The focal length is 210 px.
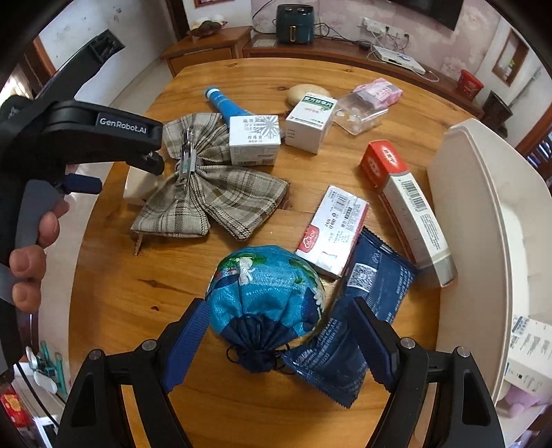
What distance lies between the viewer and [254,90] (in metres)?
0.239

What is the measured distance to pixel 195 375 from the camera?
13.7 centimetres

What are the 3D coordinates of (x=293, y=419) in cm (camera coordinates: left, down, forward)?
(-1.1, 13.9, 12.5)

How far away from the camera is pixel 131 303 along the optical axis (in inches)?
6.09

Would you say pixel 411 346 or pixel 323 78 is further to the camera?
pixel 323 78

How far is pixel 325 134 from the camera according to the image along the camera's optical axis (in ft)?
0.628

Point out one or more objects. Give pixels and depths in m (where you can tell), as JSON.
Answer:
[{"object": "red-and-white box", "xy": [331, 231], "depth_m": 0.157}, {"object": "white carton", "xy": [528, 355]}, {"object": "blue drawstring pouch", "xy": [266, 286], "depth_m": 0.123}, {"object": "dark blue packet", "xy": [369, 303]}, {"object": "white bin", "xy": [483, 214]}, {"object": "long toothpaste box", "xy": [411, 207], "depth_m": 0.143}]

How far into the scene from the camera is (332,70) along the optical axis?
0.264 meters

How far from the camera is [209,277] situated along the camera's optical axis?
162 mm

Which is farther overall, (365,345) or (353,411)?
(353,411)

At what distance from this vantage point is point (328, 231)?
0.157 m

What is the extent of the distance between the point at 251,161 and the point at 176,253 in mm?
105

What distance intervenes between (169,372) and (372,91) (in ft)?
1.115

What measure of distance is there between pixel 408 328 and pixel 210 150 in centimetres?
24.3

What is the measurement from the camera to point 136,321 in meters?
0.150

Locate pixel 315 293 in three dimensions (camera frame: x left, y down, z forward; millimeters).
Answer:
(-23, 31, 130)

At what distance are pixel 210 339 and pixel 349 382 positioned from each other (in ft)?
0.346

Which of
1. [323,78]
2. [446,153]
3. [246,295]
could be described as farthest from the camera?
[323,78]
